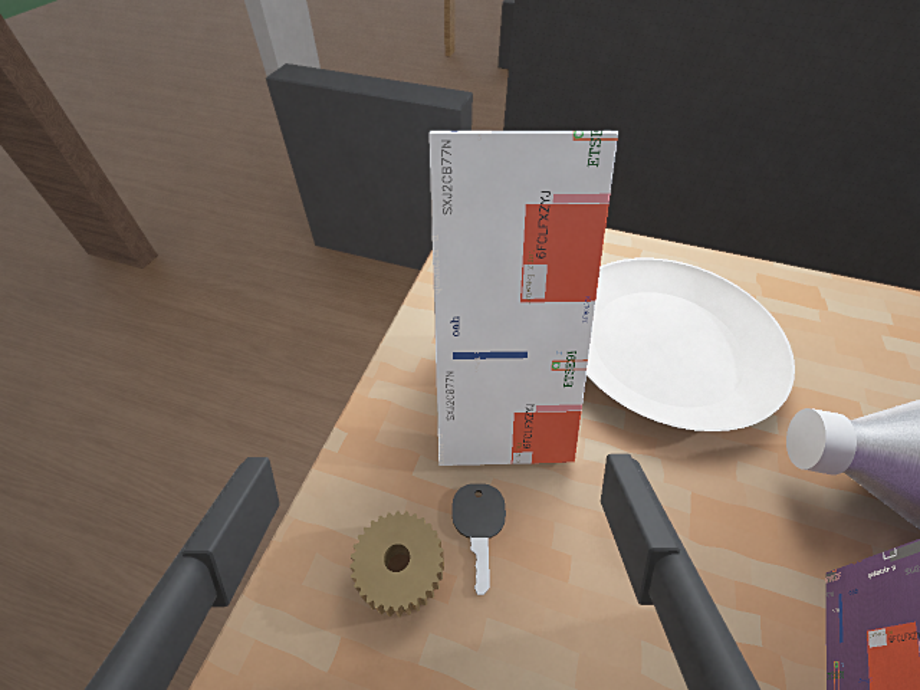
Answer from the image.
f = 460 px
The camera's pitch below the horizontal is 52°.
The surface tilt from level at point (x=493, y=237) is 64°.
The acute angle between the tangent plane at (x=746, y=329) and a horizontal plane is 27°.
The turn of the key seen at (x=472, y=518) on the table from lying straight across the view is 90°.
